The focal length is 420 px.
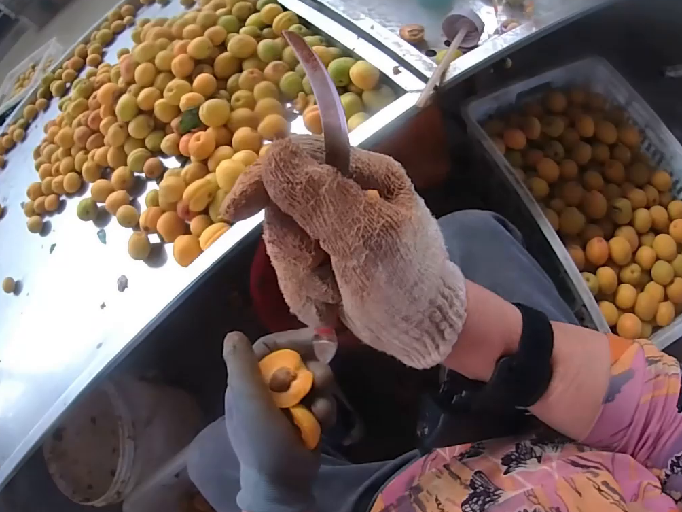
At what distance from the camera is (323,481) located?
0.43 meters

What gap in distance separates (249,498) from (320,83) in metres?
0.27

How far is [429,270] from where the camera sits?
18.4 cm

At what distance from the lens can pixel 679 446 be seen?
162mm

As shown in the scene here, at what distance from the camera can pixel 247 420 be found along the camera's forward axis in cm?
26.1

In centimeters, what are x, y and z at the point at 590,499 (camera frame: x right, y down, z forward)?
(13.1, 12.0, 16.1)

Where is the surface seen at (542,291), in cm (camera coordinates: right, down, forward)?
(22.7, 3.5, 43.3)

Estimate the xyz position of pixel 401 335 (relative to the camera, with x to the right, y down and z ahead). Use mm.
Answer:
(29, 37, 194)

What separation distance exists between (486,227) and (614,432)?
29.5cm

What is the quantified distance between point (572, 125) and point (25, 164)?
1.35m

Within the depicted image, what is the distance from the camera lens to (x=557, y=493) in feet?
0.60

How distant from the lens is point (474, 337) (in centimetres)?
19.5

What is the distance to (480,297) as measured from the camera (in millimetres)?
204

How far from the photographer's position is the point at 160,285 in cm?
59.1

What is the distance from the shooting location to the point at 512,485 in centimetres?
20.4
